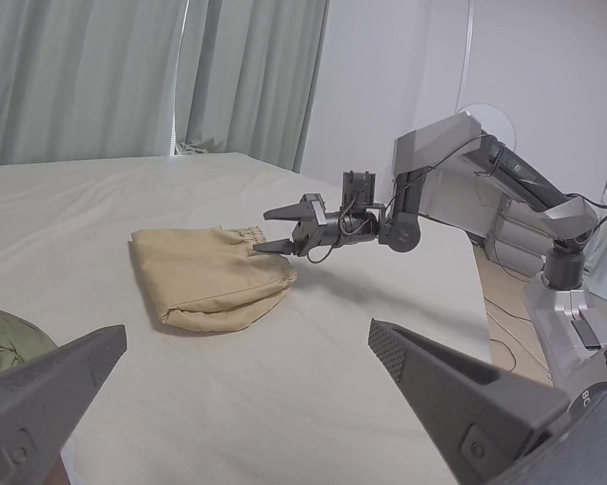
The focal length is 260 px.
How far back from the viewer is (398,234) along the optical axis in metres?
0.435

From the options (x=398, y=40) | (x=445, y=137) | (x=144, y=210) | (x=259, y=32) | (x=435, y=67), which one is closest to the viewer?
(x=445, y=137)

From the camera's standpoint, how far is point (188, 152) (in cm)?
132.6

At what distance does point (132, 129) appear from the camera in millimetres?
987

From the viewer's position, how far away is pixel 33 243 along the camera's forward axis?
31.6 centimetres

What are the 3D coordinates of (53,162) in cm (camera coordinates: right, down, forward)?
(-99.4, -29.4, 69.7)

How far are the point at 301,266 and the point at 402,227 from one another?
8.68 inches

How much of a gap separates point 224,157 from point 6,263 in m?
1.345

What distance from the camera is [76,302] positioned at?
275 mm

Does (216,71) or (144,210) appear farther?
(216,71)

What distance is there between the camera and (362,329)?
0.433 meters

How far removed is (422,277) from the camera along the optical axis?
0.651m

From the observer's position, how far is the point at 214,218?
65.0 centimetres

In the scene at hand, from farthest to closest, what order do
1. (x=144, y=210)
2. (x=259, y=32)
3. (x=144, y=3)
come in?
(x=259, y=32)
(x=144, y=3)
(x=144, y=210)

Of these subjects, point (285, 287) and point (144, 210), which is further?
point (144, 210)

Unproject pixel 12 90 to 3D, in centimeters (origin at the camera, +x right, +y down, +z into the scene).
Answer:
(-105.8, -53.3, 45.8)

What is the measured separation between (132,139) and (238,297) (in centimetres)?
113.3

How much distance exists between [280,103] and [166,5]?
3.663 feet

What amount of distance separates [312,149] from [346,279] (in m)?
1.923

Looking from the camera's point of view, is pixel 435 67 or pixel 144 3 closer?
pixel 144 3

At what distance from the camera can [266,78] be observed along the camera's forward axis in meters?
1.594

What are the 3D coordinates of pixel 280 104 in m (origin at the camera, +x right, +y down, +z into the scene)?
(-0.147, -1.050, 1.804)

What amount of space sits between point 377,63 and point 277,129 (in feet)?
3.291
